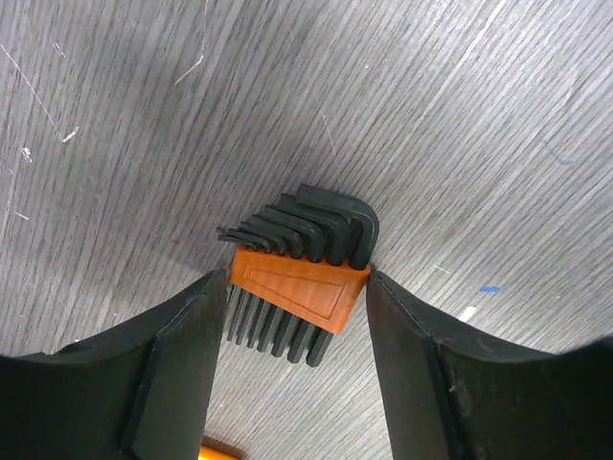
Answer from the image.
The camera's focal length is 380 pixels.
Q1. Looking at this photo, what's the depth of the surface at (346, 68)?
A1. 11.5 centimeters

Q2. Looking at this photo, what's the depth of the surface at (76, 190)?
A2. 13.5 centimeters

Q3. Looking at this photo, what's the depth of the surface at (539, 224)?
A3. 13.7 centimeters

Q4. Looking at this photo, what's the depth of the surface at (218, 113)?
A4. 12.2 centimeters

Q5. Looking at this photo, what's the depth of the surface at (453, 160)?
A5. 12.7 centimeters

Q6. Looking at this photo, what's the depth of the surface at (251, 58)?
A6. 11.4 centimeters

